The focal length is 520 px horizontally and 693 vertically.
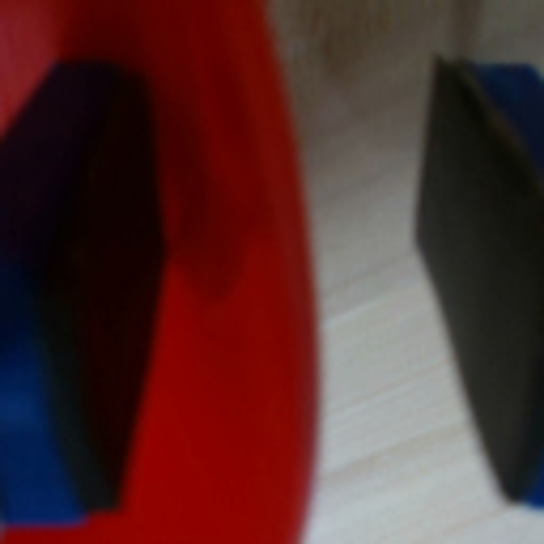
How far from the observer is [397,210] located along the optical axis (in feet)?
0.340

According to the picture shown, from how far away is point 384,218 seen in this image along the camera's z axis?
10.4 centimetres
